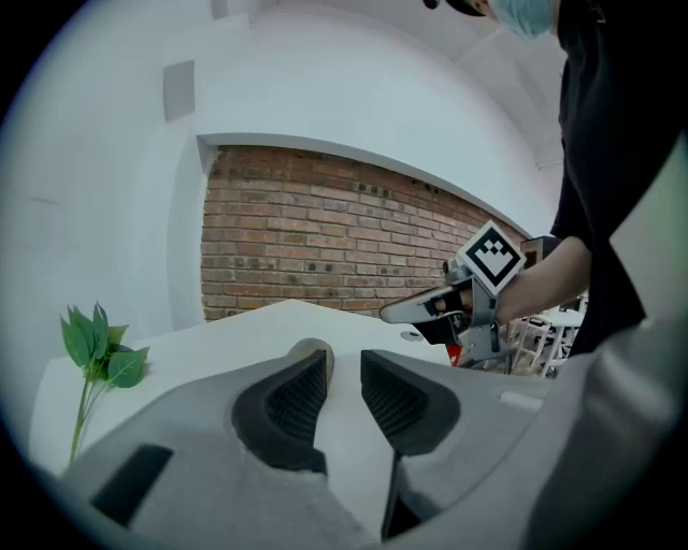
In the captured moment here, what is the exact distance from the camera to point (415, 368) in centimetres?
7.5

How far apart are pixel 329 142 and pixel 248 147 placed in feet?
1.28

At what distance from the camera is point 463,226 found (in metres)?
1.00

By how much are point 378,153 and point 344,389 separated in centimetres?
82.7

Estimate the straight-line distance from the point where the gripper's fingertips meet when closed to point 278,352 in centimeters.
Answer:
27.1

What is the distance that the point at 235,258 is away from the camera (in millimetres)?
626

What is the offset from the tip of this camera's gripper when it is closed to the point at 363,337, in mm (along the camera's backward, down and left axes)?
(-302, 123, -44)

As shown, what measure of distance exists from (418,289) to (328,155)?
88.6cm

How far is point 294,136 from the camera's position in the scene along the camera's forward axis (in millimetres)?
516

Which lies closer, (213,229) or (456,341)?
(456,341)

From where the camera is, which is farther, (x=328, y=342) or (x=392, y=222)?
(x=392, y=222)

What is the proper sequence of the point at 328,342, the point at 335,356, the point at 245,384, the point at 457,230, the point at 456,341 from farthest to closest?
the point at 457,230, the point at 328,342, the point at 335,356, the point at 456,341, the point at 245,384

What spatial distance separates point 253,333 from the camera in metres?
0.37

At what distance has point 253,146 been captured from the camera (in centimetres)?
58.8

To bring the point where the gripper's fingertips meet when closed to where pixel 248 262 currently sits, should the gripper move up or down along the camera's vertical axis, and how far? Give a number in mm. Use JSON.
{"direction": "up", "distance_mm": 94}

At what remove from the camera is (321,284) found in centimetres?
74.7

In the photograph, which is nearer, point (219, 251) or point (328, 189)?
point (219, 251)

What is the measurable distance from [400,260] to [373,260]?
0.17 meters

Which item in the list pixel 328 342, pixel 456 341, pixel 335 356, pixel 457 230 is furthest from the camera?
pixel 457 230

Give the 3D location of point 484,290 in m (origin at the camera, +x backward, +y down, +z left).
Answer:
(-0.145, 0.021, -0.153)

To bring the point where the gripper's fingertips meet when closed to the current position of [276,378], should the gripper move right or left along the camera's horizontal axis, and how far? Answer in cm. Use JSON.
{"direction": "left", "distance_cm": 4.0}

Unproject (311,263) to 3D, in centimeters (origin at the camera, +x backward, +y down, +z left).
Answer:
(-72.5, -3.7, 14.9)

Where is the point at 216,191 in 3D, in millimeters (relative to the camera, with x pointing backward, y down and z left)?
(-570, -358, 568)

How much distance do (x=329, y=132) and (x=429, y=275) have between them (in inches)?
36.25

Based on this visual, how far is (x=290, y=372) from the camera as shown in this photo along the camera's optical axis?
73 mm

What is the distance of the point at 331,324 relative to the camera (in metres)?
0.48

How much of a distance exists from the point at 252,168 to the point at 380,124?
62.5 centimetres
